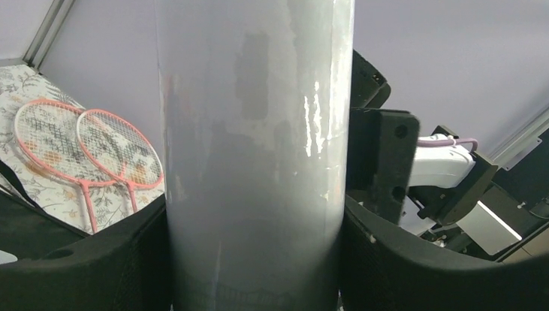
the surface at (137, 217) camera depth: 10.1 cm
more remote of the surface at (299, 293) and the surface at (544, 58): the surface at (544, 58)
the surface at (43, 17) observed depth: 70.4 cm
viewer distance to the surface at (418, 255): 7.4 cm
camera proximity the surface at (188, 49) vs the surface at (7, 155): the surface at (188, 49)
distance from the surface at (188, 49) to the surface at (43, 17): 85.4 cm
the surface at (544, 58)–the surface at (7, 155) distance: 105.9 cm
